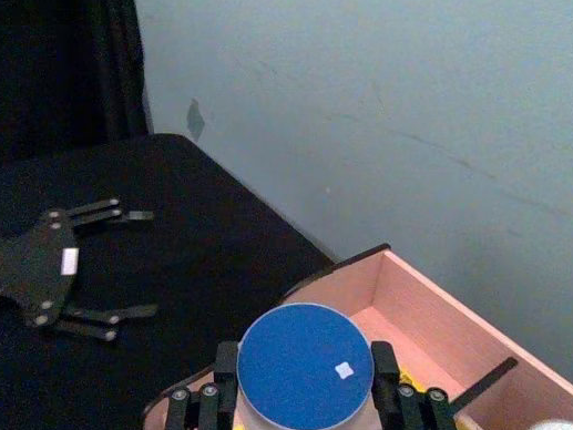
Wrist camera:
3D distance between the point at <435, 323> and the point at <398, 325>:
3.7 centimetres.
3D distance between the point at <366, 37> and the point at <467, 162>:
14.1 centimetres.
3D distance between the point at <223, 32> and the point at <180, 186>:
22.1 centimetres.
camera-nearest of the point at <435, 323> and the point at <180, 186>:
The point at <435, 323>.
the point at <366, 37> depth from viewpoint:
38.3 centimetres.
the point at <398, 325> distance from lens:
31.9 centimetres.
